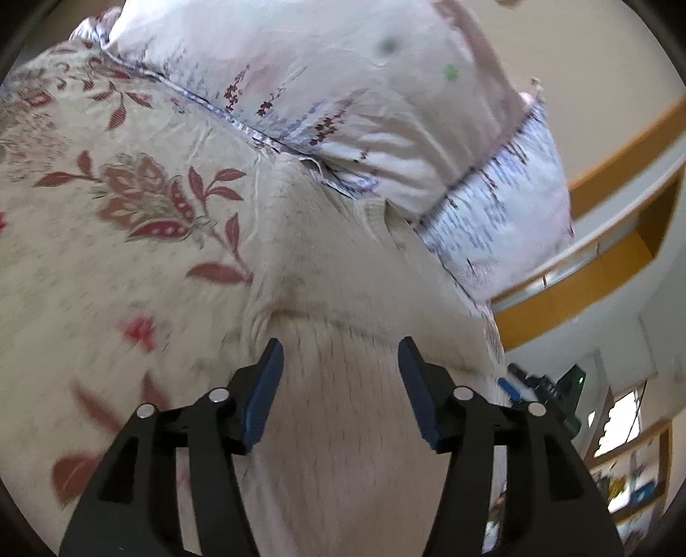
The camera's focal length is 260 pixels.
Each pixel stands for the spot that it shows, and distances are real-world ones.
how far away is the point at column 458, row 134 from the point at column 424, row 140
62 mm
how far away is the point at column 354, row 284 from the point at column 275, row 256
85 mm
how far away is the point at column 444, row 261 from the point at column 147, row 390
522 mm
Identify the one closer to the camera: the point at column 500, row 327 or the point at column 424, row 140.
the point at column 424, row 140
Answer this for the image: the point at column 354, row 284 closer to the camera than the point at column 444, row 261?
yes
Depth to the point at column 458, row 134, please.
291 mm
